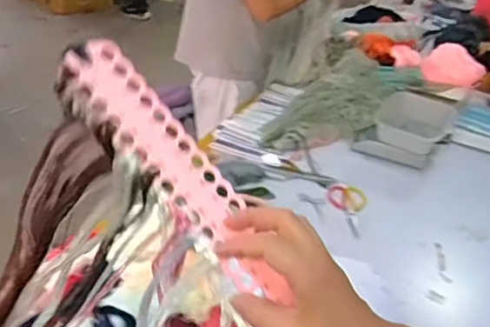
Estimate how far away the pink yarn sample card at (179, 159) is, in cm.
45.3
